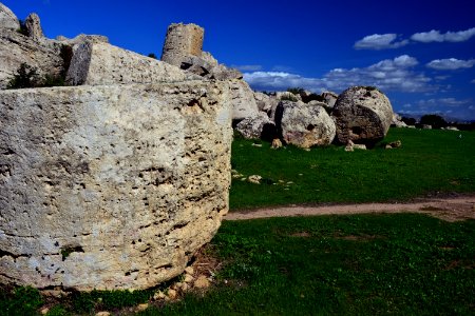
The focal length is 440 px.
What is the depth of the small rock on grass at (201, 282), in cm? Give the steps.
Endpoints: (193, 283), (210, 283)
Actual span ≈ 34.9 cm
Apparent span = 210 - 193 = 17 px
Distance = focal length * actual span / apparent span = 440 * 34.9 / 17 = 903.3 cm
